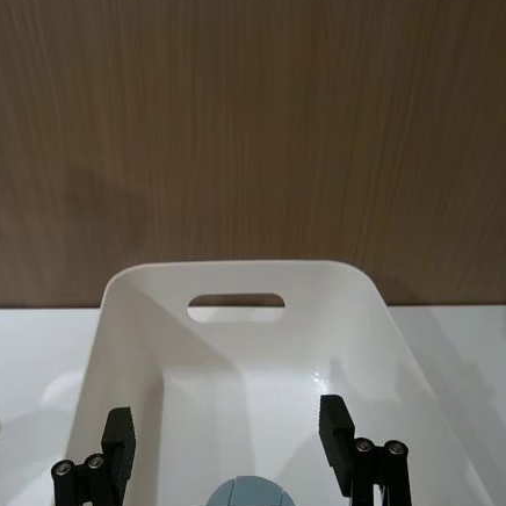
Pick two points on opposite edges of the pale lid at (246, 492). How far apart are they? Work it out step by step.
Real size: about 4.1 cm
Edges: (213, 492), (288, 494)
Apparent size = sqrt((288 - 213)^2 + (494 - 492)^2) = 75 px
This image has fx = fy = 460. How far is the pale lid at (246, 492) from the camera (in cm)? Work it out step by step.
Distance from the camera = focal length * real size / apparent size = 460 * 4.1 / 75 = 25.1 cm
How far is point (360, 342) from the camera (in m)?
0.349
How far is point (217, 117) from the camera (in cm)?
37.5
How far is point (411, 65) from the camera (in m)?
0.352
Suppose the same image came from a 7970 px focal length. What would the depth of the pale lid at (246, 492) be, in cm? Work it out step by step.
Distance from the camera = focal length * real size / apparent size = 7970 * 4.1 / 75 = 435.7 cm
